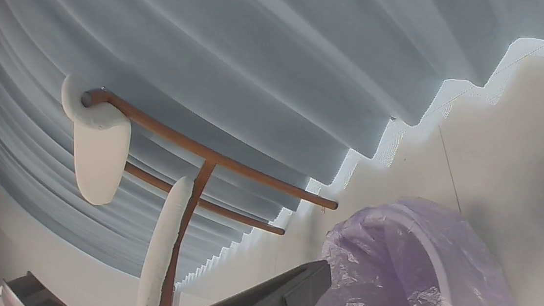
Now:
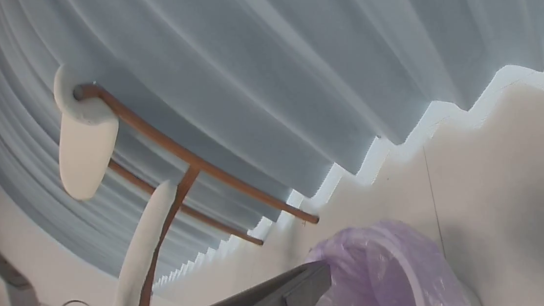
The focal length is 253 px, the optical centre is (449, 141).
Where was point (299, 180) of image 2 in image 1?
[316, 167]
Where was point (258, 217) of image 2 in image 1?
[278, 207]
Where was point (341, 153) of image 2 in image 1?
[356, 138]
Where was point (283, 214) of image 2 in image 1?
[302, 202]
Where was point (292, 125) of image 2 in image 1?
[305, 111]
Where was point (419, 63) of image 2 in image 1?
[430, 40]
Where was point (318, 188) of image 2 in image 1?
[336, 175]
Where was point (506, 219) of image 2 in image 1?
[527, 194]
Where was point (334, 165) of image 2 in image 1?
[350, 151]
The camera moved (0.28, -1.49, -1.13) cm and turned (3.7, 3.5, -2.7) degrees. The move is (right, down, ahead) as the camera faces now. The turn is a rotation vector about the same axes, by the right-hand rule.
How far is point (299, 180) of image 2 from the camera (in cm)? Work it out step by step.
Same point in image 1: (316, 167)
Lens distortion: too large to triangulate
Depth by eye ~ 69.9 cm
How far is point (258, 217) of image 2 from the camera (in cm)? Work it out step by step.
Same point in image 1: (278, 207)
Lens distortion: too large to triangulate
Depth by eye ~ 78.0 cm
